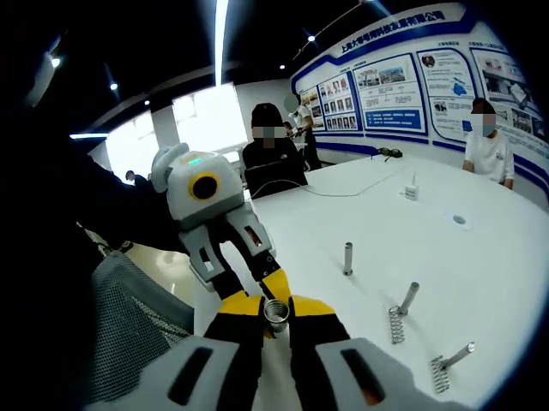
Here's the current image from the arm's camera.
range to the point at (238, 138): 435 centimetres
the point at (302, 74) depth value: 340 centimetres
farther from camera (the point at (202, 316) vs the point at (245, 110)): The point at (245, 110)
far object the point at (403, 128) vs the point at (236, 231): The point at (403, 128)
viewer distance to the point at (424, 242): 26 centimetres
